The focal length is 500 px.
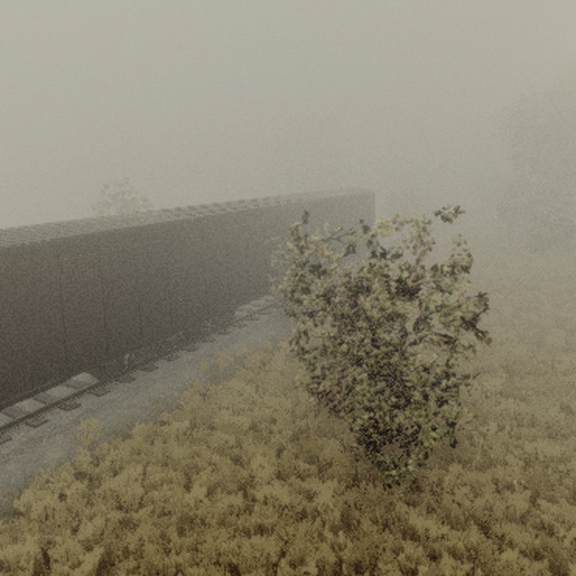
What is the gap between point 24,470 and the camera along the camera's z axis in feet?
36.5

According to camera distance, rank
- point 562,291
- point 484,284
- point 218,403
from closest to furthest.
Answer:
point 218,403 < point 562,291 < point 484,284

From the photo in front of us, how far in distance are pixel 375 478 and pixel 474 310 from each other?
4.55 meters

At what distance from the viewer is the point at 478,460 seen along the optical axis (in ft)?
40.8

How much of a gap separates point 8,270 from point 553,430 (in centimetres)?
1347

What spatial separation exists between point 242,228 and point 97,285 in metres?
7.21

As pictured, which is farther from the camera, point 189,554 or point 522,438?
point 522,438

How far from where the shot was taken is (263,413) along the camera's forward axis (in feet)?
46.0

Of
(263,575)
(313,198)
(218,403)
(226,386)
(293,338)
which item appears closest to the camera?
(263,575)

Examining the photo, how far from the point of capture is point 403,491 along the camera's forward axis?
10819 mm

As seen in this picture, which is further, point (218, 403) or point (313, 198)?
point (313, 198)

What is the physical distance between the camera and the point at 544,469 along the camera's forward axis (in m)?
12.1

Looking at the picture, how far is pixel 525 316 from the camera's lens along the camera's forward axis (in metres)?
22.0

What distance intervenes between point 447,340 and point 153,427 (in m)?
7.74

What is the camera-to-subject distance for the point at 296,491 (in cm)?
1120

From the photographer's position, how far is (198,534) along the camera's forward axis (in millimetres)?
10037

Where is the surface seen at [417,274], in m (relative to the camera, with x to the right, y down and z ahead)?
(2.39, -0.32, 9.92)

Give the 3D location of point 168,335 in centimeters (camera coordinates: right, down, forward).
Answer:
(-387, 146, 1596)

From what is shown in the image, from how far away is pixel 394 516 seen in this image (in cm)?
1036

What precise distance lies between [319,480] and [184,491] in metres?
3.07

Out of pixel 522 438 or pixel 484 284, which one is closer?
pixel 522 438
